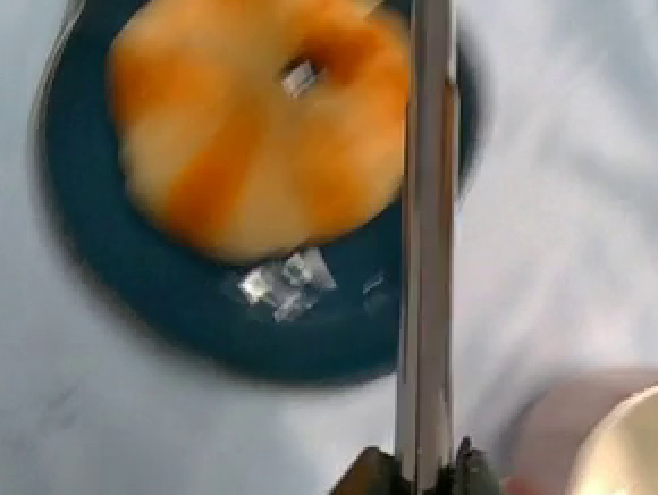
Question: is the camera less than 10 centimetres away from the spot at x=139, y=80
(a) Yes
(b) No
Answer: b

Question: Where along the depth axis is the spot at x=14, y=110, counting from the camera?
(a) 35.3 centimetres
(b) 57.6 centimetres
(c) 93.9 centimetres
(d) 153.2 centimetres
Answer: a

Question: The spot at x=522, y=80 to the spot at x=14, y=110, how far?
(a) 19.4 centimetres
(b) 13.8 centimetres
Answer: a

Question: Checking: how far is the spot at x=35, y=457 from the spot at x=132, y=64?
(a) 14.7 centimetres
(b) 9.2 centimetres
(c) 3.6 centimetres
(d) 5.7 centimetres
Answer: a

Question: Checking: how far is the spot at x=139, y=80 from the spot at x=488, y=137?
(a) 7.0 centimetres
(b) 13.5 centimetres
Answer: b

Question: Tell me how far into the scene the spot at x=132, y=64 sits, measured from the camera.
(a) 15.9 centimetres
(b) 32.7 centimetres
Answer: b

Question: Let me know the depth of the spot at x=522, y=80.
(a) 5.0 centimetres
(b) 36.7 centimetres
(c) 18.9 centimetres
(d) 9.8 centimetres
Answer: b

